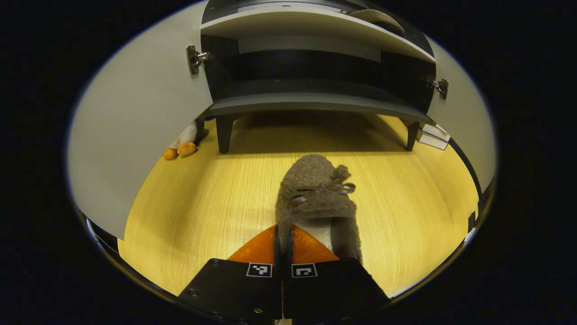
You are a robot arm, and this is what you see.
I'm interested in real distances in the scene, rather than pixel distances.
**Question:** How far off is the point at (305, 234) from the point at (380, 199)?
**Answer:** 17.5 centimeters.

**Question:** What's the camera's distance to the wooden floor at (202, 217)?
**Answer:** 21.0 centimeters.

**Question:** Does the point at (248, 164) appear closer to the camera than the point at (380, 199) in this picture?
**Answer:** Nope.

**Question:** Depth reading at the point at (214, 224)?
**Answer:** 20.3 centimeters.

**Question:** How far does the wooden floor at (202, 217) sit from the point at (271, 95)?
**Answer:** 27.7 centimeters.

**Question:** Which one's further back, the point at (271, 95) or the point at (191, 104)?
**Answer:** The point at (271, 95).

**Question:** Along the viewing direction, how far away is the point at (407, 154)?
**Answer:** 28.7 centimeters.

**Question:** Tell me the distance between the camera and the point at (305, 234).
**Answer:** 11.7 centimeters.

